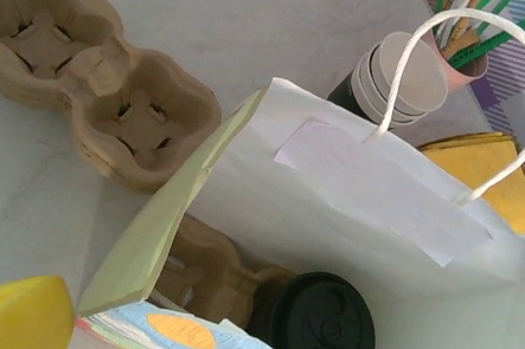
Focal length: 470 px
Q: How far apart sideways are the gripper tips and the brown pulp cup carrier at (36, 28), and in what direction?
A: Left 9.1 inches
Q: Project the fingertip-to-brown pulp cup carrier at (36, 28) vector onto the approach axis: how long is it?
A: 13.0 inches
